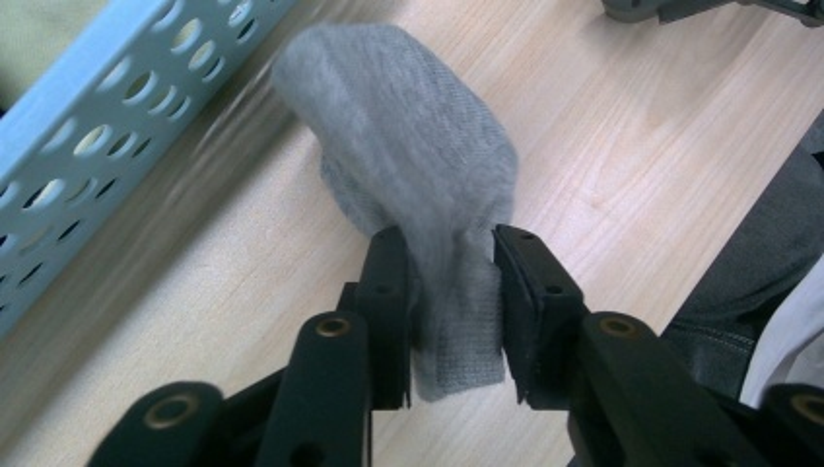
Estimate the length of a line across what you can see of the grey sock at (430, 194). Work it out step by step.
Real span ≈ 8.6 cm
Edge pixels: (351, 26), (501, 345)
Span in pixels = √((501 - 351)² + (345 - 26)²) = 353 px
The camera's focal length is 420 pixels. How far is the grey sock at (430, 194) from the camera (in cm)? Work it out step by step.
Distance from the camera = focal length · real span / span in pixels = 420 · 8.6 / 353 = 10.2 cm
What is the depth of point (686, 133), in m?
0.189
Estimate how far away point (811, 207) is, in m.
0.308
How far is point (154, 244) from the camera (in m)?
0.143
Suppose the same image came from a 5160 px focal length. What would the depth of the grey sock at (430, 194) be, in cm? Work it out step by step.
Distance from the camera = focal length · real span / span in pixels = 5160 · 8.6 / 353 = 125.7 cm
